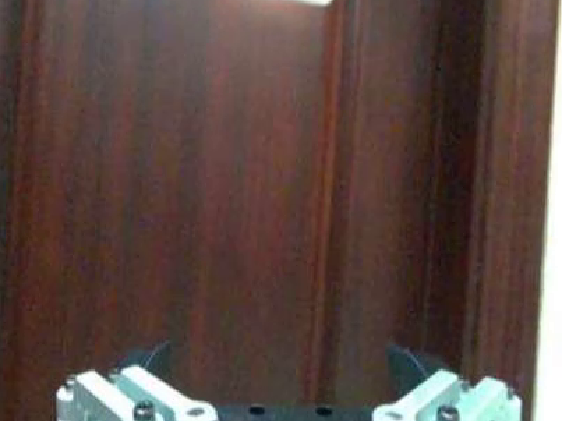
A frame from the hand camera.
<question>What distance is the spot at (244, 99) from the camera at, in centimeters? Roughly is fine.</question>
<answer>61cm</answer>
<question>For this image, is the camera closer to the spot at (315, 215) or not, when compared with the spot at (529, 283)?</question>
<answer>No</answer>
<question>Roughly how far is the spot at (222, 126) from the spot at (244, 99) in the actual scene, in centimeters? Roughly is fine.</question>
<answer>4cm</answer>
<question>How far is it from the spot at (279, 391) over to the spot at (133, 223), in centimeters? Roughly is fine.</question>
<answer>26cm</answer>
<question>The spot at (315, 215) from the spot at (246, 38), distance, in centimeters? Roughly is fine.</question>
<answer>20cm</answer>
<question>Let me know the depth of the spot at (279, 391). Measure in centimeters. Roughly is fine.</question>
<answer>62cm</answer>
<question>Camera-to-spot at (133, 223) range, in centimeters? Roughly is fine.</question>
<answer>59cm</answer>
<question>Give the depth of the spot at (246, 38) relative to the camera. Measure in centimeters. Roughly is fine.</question>
<answer>61cm</answer>
